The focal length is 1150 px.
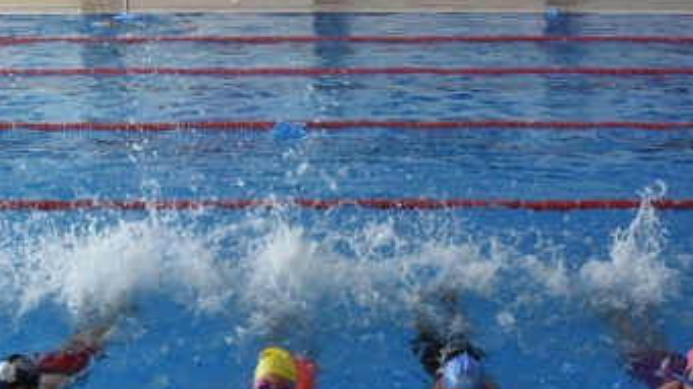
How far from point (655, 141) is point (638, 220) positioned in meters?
2.05

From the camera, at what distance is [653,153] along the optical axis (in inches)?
297

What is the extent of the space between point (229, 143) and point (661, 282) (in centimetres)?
360

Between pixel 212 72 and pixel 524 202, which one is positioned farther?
pixel 212 72

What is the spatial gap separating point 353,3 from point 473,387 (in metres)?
11.9

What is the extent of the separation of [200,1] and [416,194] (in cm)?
979

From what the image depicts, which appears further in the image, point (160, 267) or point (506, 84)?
point (506, 84)

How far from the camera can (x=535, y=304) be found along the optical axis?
493cm

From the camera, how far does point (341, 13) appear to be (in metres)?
14.4

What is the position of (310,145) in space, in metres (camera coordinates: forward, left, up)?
(7.76, 0.24, 0.33)

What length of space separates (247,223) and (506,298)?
159 cm

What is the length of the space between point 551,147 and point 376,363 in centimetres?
363

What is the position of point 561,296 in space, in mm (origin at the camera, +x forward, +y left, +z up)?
(4990, -938, -445)

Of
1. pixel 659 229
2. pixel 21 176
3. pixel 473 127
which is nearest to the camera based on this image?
pixel 659 229

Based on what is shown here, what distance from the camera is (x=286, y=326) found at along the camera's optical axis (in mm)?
4727

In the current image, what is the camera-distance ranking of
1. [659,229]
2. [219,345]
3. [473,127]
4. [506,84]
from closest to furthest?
1. [219,345]
2. [659,229]
3. [473,127]
4. [506,84]

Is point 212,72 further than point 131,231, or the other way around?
point 212,72

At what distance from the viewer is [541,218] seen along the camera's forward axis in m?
6.13

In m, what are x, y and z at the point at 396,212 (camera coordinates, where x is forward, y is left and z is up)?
(6.13, -0.27, -0.10)

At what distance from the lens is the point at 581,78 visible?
10178mm

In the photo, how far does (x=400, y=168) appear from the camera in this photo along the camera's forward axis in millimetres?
7128

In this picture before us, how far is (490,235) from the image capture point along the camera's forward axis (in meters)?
5.81

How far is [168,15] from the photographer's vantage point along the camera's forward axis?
14.2 m
